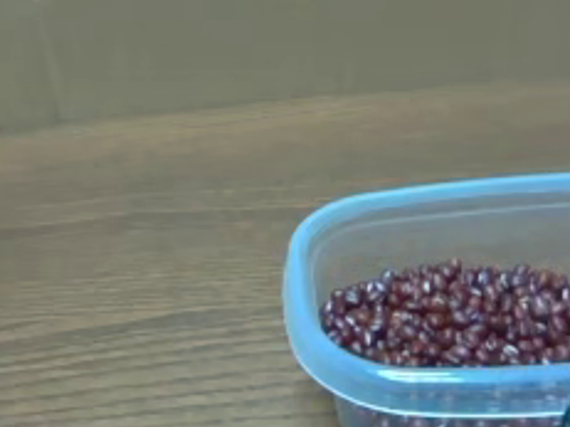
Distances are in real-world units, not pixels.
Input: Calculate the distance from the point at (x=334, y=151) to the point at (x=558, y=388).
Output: The distance is about 12.2 inches.
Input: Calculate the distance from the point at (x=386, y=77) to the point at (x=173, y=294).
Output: The distance is about 11.0 inches.
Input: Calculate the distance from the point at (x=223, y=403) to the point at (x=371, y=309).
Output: The distance is about 3.1 inches.
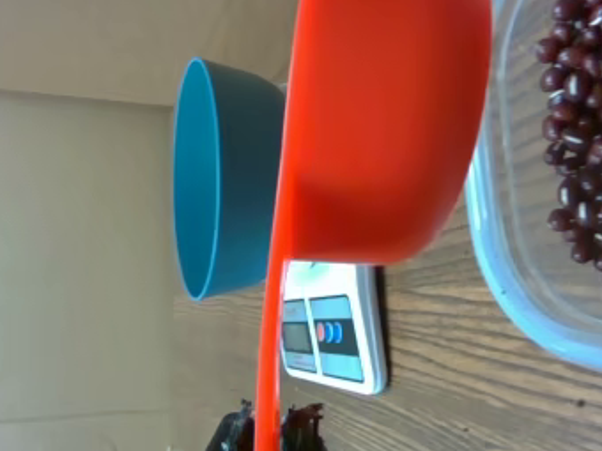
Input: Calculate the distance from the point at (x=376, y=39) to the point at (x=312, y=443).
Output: The distance is about 2.3 inches.
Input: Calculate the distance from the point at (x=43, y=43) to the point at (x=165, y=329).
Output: The distance is about 23.2 inches.
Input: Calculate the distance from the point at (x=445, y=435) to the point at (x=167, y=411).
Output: The distance is about 37.6 inches.
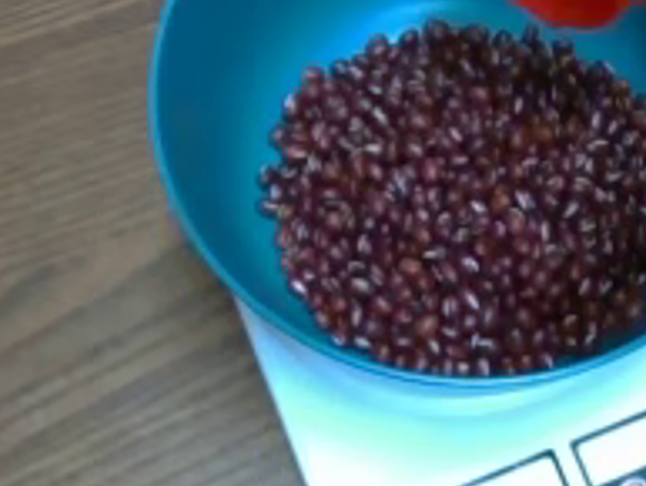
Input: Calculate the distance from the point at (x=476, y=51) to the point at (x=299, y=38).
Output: The distance is about 2.2 inches.
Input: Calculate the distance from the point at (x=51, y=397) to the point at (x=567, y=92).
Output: The distance is about 7.7 inches.
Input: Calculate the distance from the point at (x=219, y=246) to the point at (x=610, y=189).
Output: The distance is about 4.6 inches.
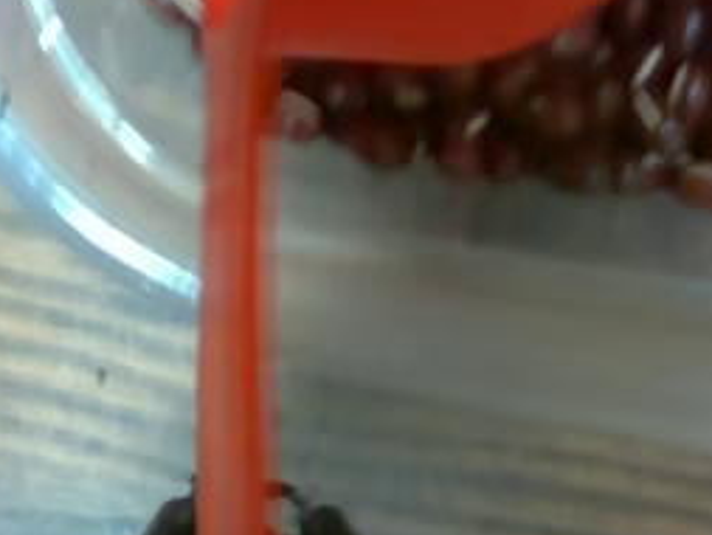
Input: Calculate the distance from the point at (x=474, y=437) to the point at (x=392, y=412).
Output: The distance is about 0.5 inches.
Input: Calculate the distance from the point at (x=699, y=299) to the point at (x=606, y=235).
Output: The distance is about 0.7 inches.
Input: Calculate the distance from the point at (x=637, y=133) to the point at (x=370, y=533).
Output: The distance is about 3.2 inches.
